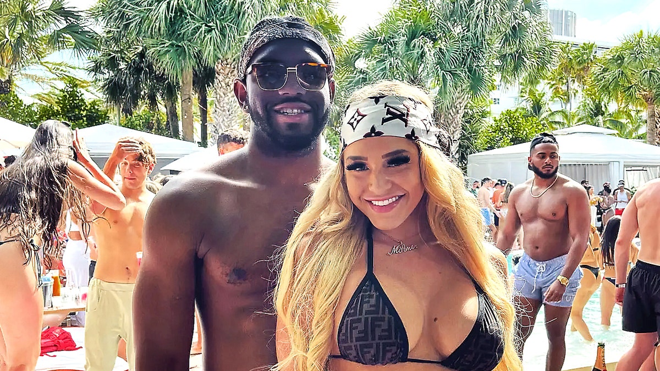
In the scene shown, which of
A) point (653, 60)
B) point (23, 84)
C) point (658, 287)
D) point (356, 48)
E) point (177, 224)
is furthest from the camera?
point (23, 84)

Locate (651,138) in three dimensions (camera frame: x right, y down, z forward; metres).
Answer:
(12.17, -1.77, 21.61)

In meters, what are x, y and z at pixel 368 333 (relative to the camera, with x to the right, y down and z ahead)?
(0.10, 0.37, 1.42)

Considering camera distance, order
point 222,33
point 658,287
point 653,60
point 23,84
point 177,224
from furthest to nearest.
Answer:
point 23,84 → point 653,60 → point 222,33 → point 658,287 → point 177,224

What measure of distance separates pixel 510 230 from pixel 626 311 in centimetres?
108

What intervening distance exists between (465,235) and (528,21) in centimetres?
1587

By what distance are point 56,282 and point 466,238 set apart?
170 inches

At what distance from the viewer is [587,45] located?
2797cm

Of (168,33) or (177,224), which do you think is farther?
(168,33)

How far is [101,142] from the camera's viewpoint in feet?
36.3

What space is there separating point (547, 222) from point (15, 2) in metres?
13.5

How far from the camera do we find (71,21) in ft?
44.9

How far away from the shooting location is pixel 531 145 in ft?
14.9

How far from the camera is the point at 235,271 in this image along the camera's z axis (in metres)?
1.36

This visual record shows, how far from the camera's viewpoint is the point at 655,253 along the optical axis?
4000 mm

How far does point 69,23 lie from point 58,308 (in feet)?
36.4

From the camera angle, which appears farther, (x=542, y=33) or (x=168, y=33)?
(x=542, y=33)

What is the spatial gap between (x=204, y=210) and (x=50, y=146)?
247 centimetres

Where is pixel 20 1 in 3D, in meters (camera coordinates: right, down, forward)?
(-7.25, -4.30, 13.38)

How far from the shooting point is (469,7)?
50.2ft

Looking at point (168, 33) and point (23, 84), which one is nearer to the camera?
point (168, 33)

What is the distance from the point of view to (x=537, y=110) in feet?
110

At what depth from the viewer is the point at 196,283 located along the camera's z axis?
1.38 meters
